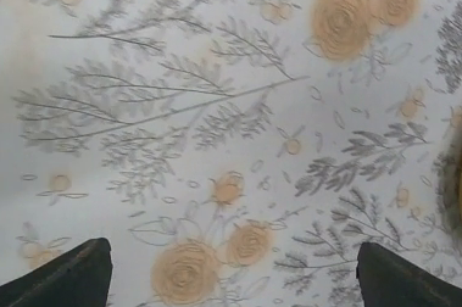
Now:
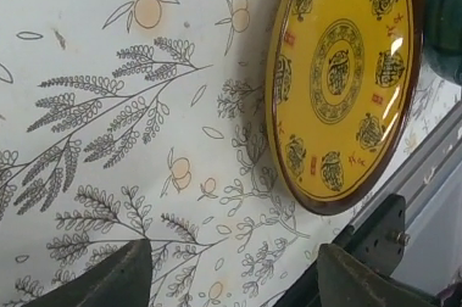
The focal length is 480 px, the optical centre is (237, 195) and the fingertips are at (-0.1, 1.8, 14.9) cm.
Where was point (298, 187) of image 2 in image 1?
out of view
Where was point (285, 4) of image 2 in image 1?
out of view
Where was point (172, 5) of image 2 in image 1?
[421, 107]
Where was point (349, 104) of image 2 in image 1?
out of view
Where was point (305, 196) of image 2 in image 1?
out of view
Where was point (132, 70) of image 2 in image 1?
[393, 135]
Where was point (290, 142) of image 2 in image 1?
out of view
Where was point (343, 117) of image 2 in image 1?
out of view
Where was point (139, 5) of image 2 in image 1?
[405, 104]
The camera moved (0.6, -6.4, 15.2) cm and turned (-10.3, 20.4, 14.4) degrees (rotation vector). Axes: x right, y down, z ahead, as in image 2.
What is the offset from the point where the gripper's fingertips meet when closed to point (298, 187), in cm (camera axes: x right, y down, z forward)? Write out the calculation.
In image 1: out of view, so can't triangulate
Estimated depth ≈ 23.6 cm
Right of the camera = (x − centre x) × depth ÷ focal length = (298 − 237) × 23.6 ÷ 480 = 3.0 cm
Down from the camera = (y − centre y) × depth ÷ focal length = (187 − 195) × 23.6 ÷ 480 = -0.4 cm
From the fingertips = (right, down, depth) − fingertips = (3.0, -0.4, 23.6) − (-0.1, 1.8, 14.9) = (3.1, -2.2, 8.7) cm
Is that point where the fingertips would close? no
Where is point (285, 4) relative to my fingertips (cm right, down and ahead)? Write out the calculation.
In image 1: out of view, so can't triangulate
Estimated depth ≈ 19.2 cm
Right of the camera = (x − centre x) × depth ÷ focal length = (285 − 237) × 19.2 ÷ 480 = 1.9 cm
Down from the camera = (y − centre y) × depth ÷ focal length = (4 − 195) × 19.2 ÷ 480 = -7.6 cm
From the fingertips = (right, down, depth) − fingertips = (1.9, -7.6, 19.2) − (-0.1, 1.8, 14.9) = (2.0, -9.4, 4.3) cm
Is that point where the fingertips would close? no
